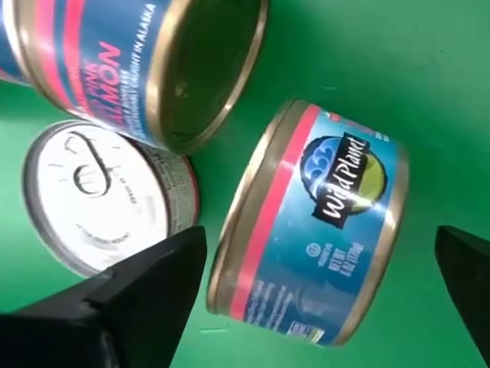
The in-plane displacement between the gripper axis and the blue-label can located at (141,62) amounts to 0.05 m to the left and 0.05 m up.
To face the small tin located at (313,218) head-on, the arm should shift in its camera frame up.
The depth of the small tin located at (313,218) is 0.09 m.
